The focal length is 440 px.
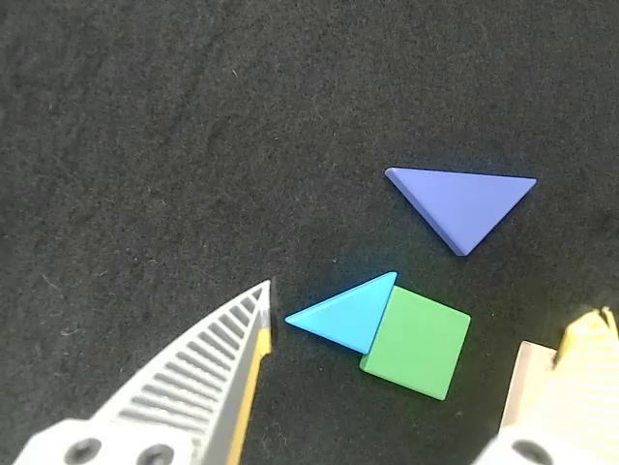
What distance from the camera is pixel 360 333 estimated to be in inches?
6.53

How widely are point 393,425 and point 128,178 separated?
0.140 m

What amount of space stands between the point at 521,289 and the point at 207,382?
148 millimetres

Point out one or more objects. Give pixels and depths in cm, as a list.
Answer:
- green square (418,341): 16.9 cm
- purple triangle (464,203): 17.9 cm
- light blue triangle (348,312): 16.6 cm

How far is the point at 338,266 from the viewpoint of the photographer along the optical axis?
176mm

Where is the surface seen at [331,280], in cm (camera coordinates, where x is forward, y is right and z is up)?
(17.5, 1.3, -2.1)

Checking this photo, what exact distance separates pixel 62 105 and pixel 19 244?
0.053 meters

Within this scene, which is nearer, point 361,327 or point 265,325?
point 265,325

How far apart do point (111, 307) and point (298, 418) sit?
3.19 inches

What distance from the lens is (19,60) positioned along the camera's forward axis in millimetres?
163

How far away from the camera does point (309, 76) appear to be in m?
0.180

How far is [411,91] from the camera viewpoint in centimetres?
18.7

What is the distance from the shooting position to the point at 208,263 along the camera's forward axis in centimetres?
16.8

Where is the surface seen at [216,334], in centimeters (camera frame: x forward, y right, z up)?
(10.8, -2.0, -2.6)

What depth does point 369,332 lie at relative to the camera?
167 mm

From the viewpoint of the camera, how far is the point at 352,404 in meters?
0.172

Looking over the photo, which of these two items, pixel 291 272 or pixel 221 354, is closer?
pixel 221 354

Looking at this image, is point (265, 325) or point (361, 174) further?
point (361, 174)
